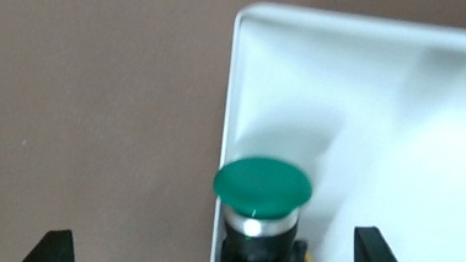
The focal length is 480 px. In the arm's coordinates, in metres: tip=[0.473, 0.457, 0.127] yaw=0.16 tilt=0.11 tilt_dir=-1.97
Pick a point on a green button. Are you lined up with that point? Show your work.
Green button: at (264, 191)
Spot straight below the gripper: (221, 197)
Error right in the image ≈ 0.017 m
Error up in the image ≈ 0.001 m
Image right, in the arm's axes = (cos(yaw), sin(yaw)) = (cos(0.16), sin(0.16)) = (0.987, 0.159)
Image up, in the arm's axes = (-sin(yaw), cos(yaw)) = (-0.159, 0.987)
Move = error right · image right + error up · image up = 0.017 · (0.987, 0.159) + 0.001 · (-0.159, 0.987) = (0.017, 0.004) m
New position = tip + move = (0.473, 0.457) + (0.017, 0.004) = (0.490, 0.461) m
Distance to move = √(0.017² + 0.004²) = 0.017 m
Lined up (within 0.02 m)? 0.017 < 0.02, so yes
